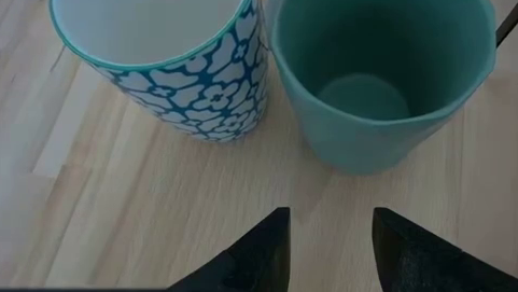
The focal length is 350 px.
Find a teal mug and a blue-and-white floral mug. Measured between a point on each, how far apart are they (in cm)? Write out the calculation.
Teal mug: pixel (382, 66), depth ≈ 22.7 cm
Blue-and-white floral mug: pixel (158, 35), depth ≈ 14.4 cm
Gap across the image ≈ 11.2 cm
Depth gap = 22.7 - 14.4 = 8.3 cm
Total distance = √(gap across the image² + depth gap²) = √(11.2² + 8.3²) = 13.9 cm
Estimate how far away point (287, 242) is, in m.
0.090
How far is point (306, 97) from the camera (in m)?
0.132
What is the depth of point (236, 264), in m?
0.069
